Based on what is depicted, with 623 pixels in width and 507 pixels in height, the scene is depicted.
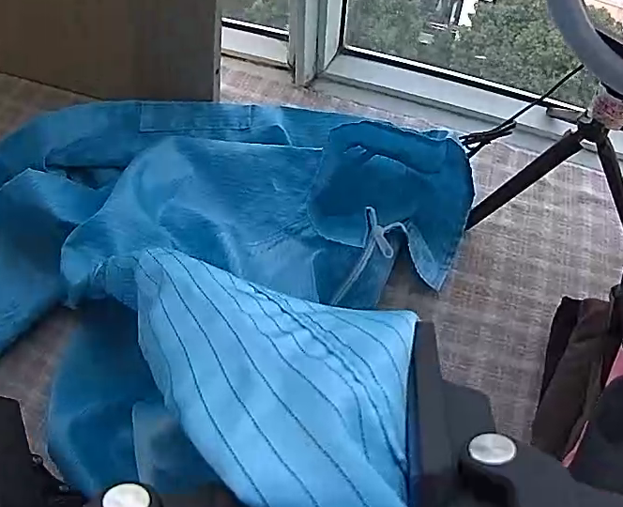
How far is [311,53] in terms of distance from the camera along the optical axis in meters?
0.684

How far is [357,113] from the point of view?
27.23 inches

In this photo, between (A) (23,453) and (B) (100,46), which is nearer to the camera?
(A) (23,453)

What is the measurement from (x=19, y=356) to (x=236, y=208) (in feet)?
0.886

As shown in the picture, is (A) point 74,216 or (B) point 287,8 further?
(B) point 287,8

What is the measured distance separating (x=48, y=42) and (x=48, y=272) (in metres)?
0.324

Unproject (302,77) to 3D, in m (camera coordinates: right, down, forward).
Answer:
(-0.014, -0.220, 0.704)

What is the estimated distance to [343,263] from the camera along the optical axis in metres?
0.518

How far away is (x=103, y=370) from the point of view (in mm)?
389

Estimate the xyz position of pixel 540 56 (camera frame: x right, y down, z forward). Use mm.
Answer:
(279, -240, 639)

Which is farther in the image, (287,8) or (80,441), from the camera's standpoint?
(287,8)

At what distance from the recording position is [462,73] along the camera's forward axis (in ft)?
2.295

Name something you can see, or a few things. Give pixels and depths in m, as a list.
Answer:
- blue garment (246, 207): 0.588 m
- checked tablecloth (585, 234): 0.593 m

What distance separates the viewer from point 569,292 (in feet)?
1.816

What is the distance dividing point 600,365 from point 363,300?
0.219 metres

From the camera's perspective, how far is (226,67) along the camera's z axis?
0.728 m

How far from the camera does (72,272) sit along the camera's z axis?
48.5cm
